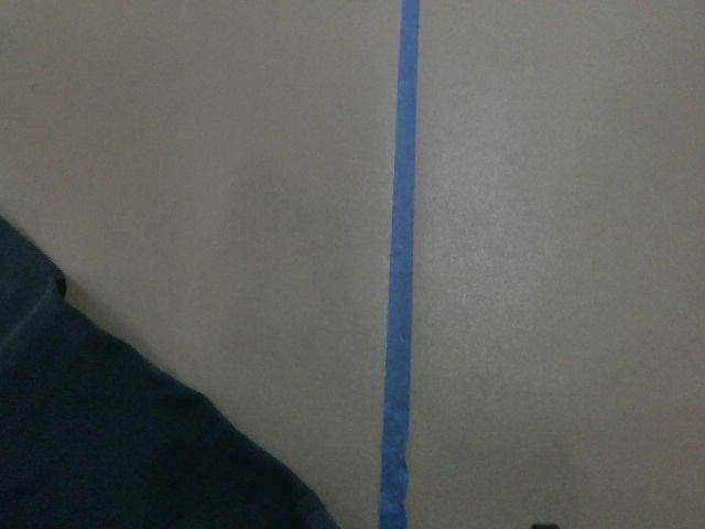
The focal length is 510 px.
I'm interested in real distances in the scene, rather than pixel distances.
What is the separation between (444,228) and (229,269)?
9.8 centimetres

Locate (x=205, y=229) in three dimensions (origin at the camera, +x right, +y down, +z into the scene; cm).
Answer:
(-7.0, -1.6, 24.0)

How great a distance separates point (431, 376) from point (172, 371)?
10.6 cm

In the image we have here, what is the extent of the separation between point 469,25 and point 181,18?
172 millimetres

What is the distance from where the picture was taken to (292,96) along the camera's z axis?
0.272 m

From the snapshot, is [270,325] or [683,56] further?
[683,56]

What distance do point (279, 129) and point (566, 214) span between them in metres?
0.146

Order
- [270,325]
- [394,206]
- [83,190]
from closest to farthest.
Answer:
[270,325] → [394,206] → [83,190]

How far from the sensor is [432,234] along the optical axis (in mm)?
229

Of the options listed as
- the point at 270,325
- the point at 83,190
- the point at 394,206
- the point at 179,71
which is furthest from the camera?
the point at 179,71

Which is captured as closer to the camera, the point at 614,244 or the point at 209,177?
the point at 614,244

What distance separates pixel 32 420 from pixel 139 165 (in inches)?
5.03

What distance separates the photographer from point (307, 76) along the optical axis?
0.278 m

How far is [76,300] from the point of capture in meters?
0.230

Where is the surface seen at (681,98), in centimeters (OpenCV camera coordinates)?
(16.1, -8.1, 25.0)

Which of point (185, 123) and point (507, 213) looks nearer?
point (507, 213)

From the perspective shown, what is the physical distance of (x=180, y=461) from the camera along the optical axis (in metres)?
0.194

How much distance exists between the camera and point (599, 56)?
266 mm

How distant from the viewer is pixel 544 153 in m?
0.242

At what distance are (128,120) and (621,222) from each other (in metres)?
0.252

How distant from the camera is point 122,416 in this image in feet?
0.667

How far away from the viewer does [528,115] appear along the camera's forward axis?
0.253 m

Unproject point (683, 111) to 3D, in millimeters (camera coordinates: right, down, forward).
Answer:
(160, -73, 246)
